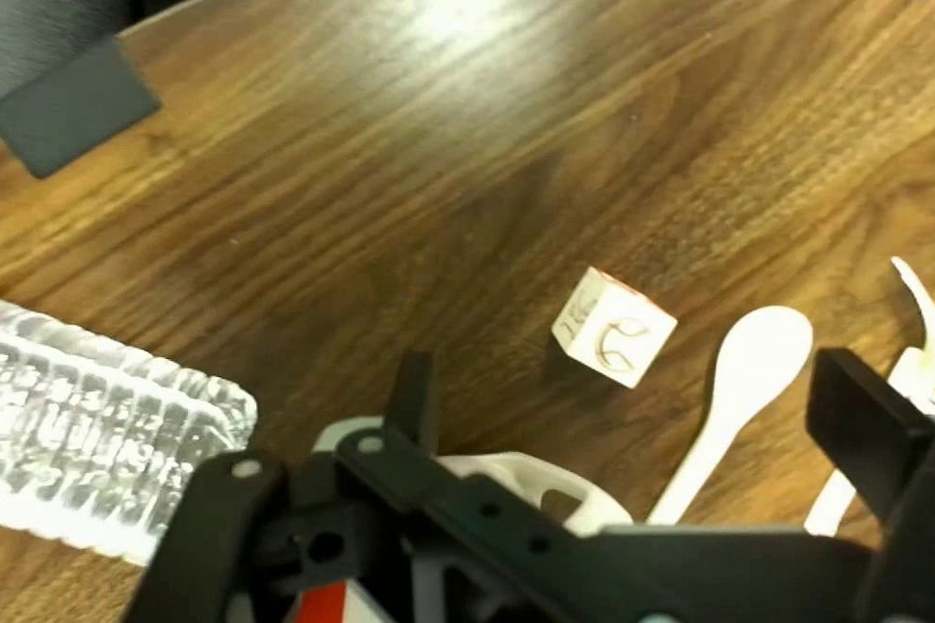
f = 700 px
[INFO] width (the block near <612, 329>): 0.040 meters
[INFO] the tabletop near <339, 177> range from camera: 0.252 meters
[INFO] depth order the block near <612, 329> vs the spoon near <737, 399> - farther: the spoon
